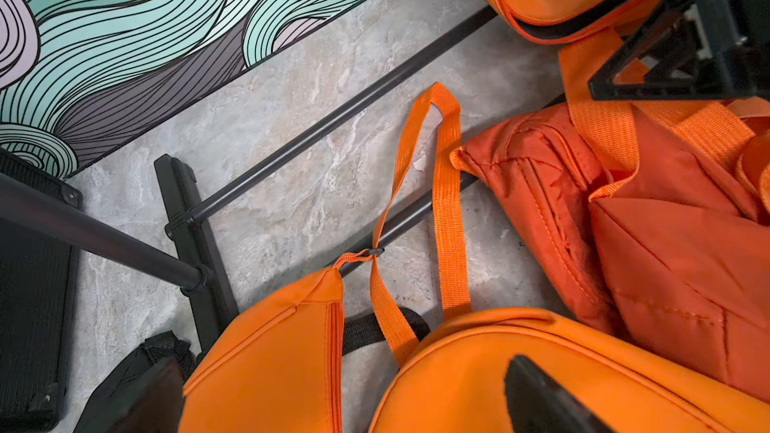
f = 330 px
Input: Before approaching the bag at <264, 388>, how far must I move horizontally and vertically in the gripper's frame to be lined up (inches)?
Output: left: 2.4 in / down: 6.6 in
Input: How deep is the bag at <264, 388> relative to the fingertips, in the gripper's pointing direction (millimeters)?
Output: roughly 102 mm
